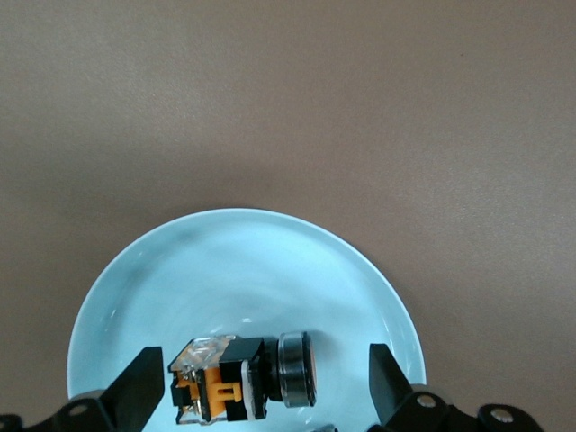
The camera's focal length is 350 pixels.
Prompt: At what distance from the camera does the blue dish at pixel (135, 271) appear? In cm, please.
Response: 18.6 cm

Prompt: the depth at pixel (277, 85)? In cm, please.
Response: 18.1 cm

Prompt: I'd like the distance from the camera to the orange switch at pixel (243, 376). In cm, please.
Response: 15.6 cm

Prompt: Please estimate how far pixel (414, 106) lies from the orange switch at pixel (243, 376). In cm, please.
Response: 15.5 cm

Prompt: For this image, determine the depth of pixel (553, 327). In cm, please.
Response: 18.2 cm

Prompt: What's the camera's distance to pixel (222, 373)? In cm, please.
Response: 16.0 cm

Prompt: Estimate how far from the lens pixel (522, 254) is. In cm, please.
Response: 17.9 cm

